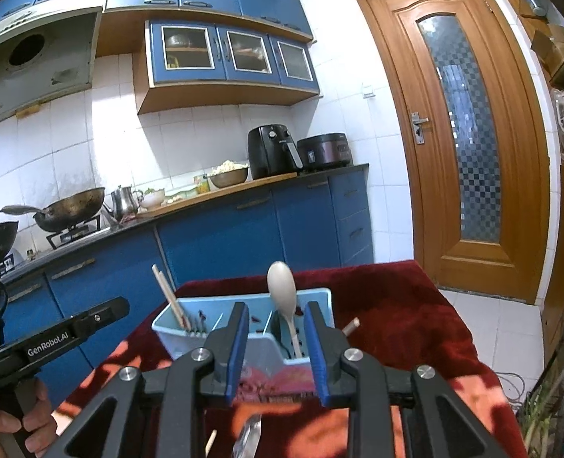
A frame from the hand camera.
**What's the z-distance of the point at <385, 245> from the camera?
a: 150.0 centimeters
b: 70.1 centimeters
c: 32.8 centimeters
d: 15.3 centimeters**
a

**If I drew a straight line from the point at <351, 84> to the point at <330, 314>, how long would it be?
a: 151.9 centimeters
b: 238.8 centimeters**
a

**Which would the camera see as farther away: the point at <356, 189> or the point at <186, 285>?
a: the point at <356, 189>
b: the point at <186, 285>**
a

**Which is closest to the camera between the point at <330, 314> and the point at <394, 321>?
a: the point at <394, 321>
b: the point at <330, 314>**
b

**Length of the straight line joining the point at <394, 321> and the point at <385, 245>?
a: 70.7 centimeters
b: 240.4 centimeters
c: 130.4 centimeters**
c

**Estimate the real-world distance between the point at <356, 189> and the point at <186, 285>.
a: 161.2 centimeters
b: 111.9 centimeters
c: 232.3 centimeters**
b

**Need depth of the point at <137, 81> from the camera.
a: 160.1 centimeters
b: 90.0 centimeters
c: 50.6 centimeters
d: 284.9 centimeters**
b

